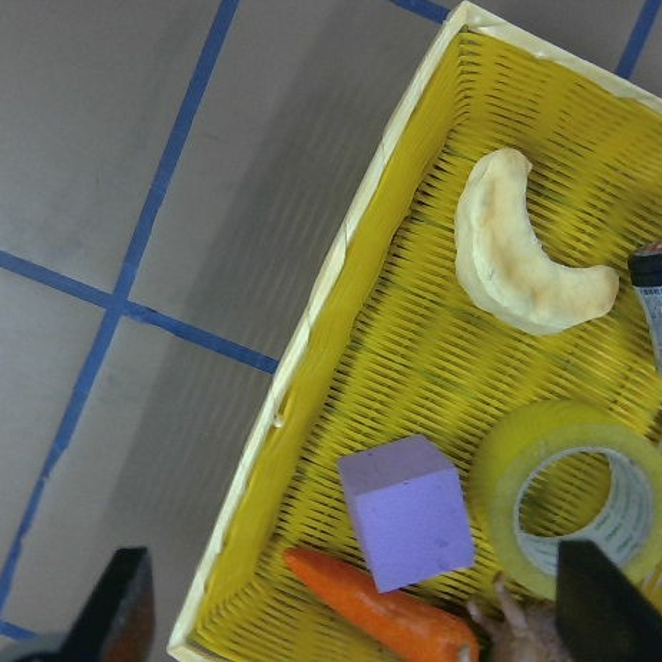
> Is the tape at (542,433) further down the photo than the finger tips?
no
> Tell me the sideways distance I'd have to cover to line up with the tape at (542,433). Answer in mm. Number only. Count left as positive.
-124
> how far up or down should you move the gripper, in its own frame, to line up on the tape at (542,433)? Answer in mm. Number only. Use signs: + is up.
-30
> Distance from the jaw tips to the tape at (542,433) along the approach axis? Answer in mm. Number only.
220
